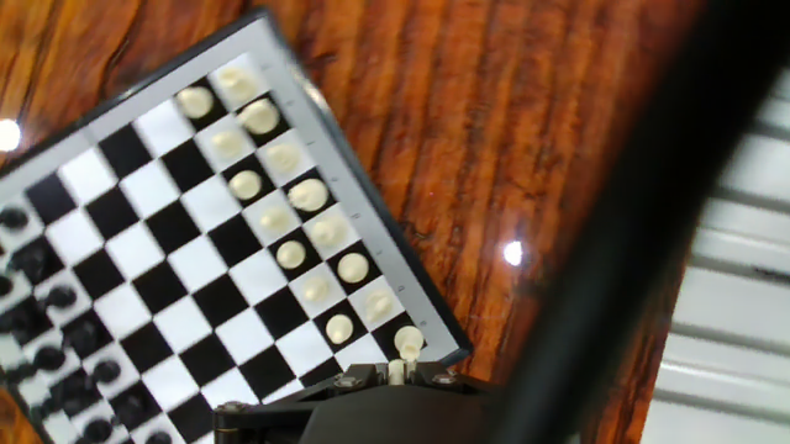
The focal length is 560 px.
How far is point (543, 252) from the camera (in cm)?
31.1
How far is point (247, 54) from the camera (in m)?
0.286
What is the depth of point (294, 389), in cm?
29.9
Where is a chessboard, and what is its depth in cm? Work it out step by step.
Pixel: (215, 276)
Endpoints: (14, 391), (367, 178)
Size in the image = sqrt((367 - 14)**2 + (391 - 178)**2) = 412 px
Physical size ~ 21.8 cm
Depth = focal length * physical size / size in the image = 560 * 21.8 / 412 = 29.6 cm
